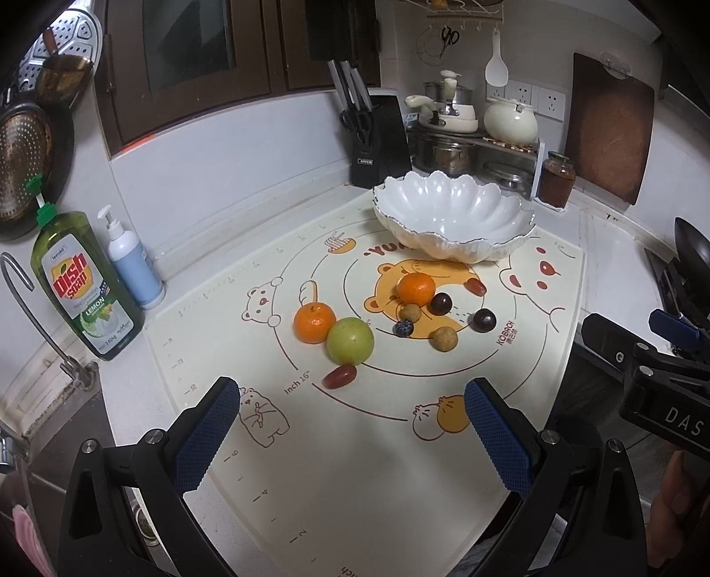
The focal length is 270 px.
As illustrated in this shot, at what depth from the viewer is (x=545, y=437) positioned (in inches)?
2.37

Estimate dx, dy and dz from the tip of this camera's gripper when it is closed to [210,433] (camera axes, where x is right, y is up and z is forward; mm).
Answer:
(-49, -11, -52)

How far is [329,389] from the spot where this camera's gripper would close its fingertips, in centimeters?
14.8

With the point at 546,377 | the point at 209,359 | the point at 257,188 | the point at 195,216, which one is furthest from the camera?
the point at 257,188

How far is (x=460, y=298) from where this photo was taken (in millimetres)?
345

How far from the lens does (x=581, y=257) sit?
1.314 ft

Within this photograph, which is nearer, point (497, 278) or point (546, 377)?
point (546, 377)

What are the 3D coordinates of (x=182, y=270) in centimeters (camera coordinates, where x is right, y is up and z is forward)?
(-32.0, 5.8, 44.1)

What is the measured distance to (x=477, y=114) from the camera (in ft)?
2.165

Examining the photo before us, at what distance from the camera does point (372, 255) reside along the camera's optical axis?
0.426 meters

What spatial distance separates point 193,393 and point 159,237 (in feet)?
0.994

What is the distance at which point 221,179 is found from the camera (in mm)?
436

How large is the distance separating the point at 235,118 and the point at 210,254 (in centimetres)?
26.7

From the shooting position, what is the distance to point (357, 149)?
583 mm

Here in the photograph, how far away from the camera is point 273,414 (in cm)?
24.8

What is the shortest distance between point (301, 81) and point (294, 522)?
787 millimetres

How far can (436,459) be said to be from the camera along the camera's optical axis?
0.205 m

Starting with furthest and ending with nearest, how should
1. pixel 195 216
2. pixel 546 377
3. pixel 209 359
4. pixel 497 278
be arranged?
pixel 195 216 > pixel 497 278 > pixel 209 359 > pixel 546 377

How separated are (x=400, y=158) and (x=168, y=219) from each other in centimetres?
54.8

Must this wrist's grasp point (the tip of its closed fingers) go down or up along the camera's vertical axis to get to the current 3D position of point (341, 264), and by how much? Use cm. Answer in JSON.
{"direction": "up", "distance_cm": 9.2}

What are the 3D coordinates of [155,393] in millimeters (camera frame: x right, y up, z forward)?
(-244, -114, 261)

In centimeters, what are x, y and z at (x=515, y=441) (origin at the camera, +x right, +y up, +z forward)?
(4.9, -4.2, 6.3)

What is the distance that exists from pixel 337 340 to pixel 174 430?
0.203 m

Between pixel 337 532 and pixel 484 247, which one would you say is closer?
pixel 337 532

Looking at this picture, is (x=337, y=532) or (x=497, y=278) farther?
(x=497, y=278)

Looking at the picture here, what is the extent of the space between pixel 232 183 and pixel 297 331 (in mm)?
353

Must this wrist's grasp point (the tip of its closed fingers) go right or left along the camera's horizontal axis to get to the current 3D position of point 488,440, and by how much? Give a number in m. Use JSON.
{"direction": "right", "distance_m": 0.049}
